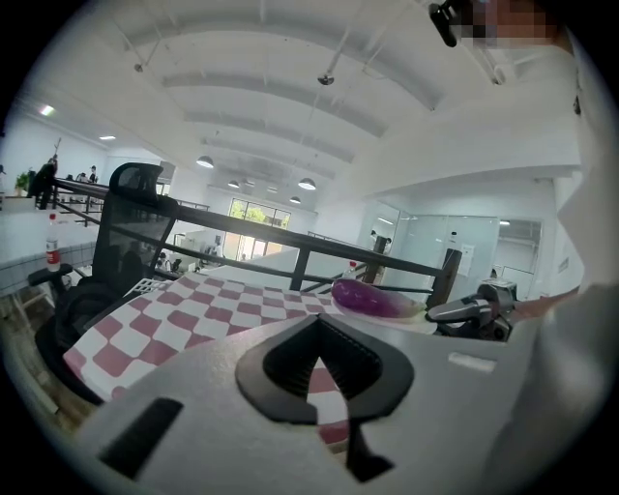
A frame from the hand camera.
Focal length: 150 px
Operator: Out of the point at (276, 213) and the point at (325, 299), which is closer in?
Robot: point at (325, 299)
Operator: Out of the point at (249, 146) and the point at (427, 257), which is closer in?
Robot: point at (427, 257)
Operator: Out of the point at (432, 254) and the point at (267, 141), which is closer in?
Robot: point at (432, 254)
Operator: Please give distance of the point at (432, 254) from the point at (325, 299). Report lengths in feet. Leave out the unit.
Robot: 13.1
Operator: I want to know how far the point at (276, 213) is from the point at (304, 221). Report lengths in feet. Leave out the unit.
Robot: 4.2
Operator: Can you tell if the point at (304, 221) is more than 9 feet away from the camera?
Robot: yep
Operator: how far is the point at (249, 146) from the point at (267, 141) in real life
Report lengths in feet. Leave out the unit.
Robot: 2.6
